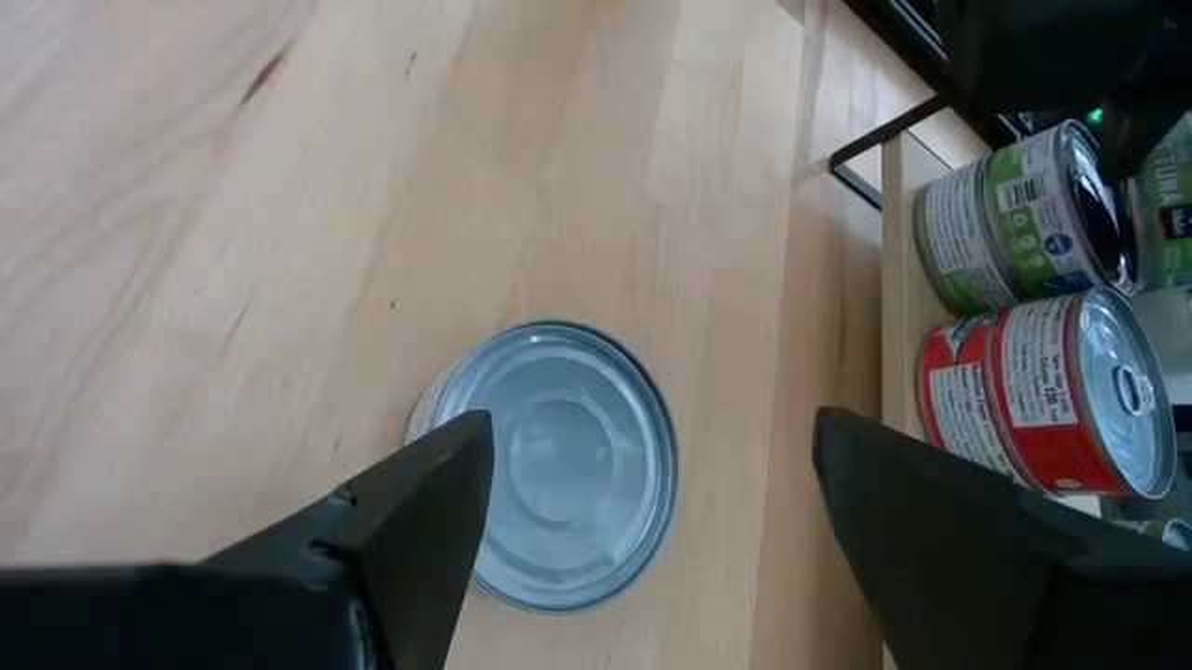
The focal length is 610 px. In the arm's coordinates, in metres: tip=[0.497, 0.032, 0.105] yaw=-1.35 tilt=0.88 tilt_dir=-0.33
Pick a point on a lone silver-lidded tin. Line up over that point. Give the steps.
Lone silver-lidded tin: pixel (550, 466)
Spot straight below the gripper: (450, 485)
Gap right in the image ≈ 0.019 m
Gap up in the image ≈ 0.005 m
Image right, in the arm's axes = (cos(yaw), sin(yaw)) = (cos(-1.35), sin(-1.35)) = (0.219, -0.976)
Image up, in the arm's axes = (-sin(yaw), cos(yaw)) = (0.976, 0.219)
Move = gap right * image right + gap up * image up = 0.019 * (0.219, -0.976) + 0.005 * (0.976, 0.219) = (0.009, -0.017) m
Target = tip + move = (0.497, 0.032) + (0.009, -0.017) = (0.506, 0.015) m
Length of the move = sqrt(0.009^2 + (-0.017)^2) = 0.019 m
Lined up before moving (within 0.02 m)? 0.019 < 0.02, so yes
